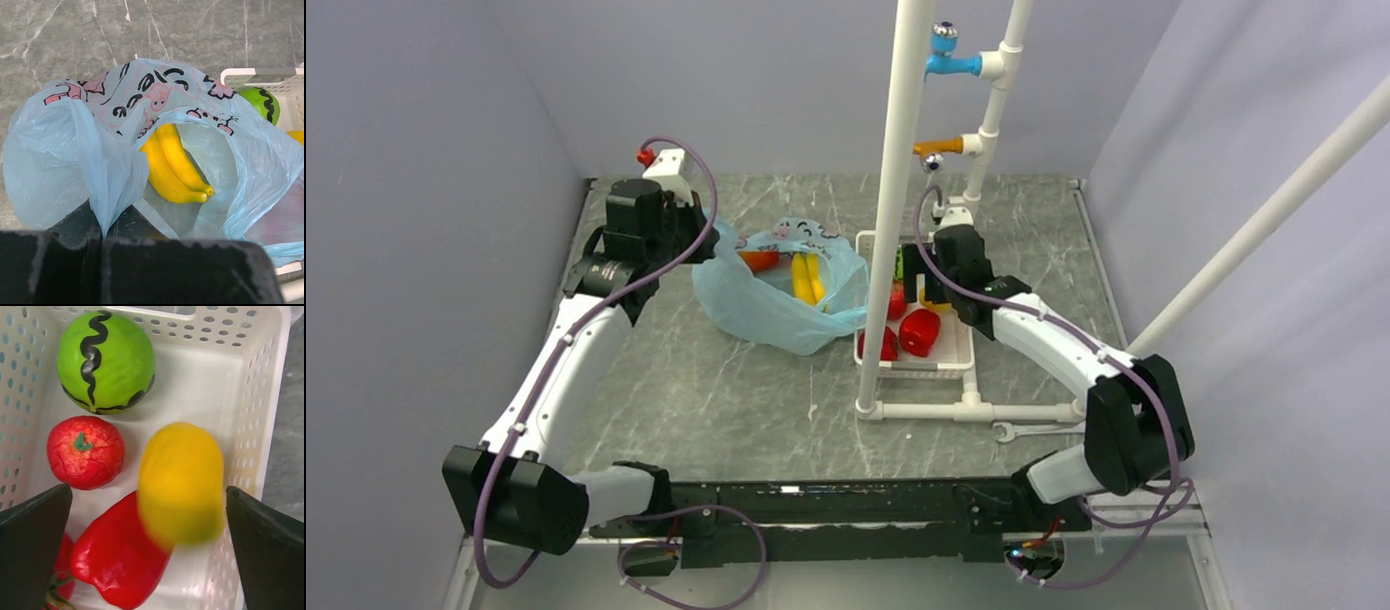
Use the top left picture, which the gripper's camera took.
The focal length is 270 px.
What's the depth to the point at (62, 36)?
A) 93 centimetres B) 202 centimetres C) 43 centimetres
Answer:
C) 43 centimetres
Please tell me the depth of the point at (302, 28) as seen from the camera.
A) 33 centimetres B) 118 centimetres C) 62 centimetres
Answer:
C) 62 centimetres
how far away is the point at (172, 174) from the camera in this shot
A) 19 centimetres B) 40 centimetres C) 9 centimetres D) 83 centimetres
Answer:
B) 40 centimetres
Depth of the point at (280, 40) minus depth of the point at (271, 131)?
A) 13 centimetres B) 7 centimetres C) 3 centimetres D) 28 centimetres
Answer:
D) 28 centimetres
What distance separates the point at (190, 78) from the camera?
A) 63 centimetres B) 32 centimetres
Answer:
B) 32 centimetres
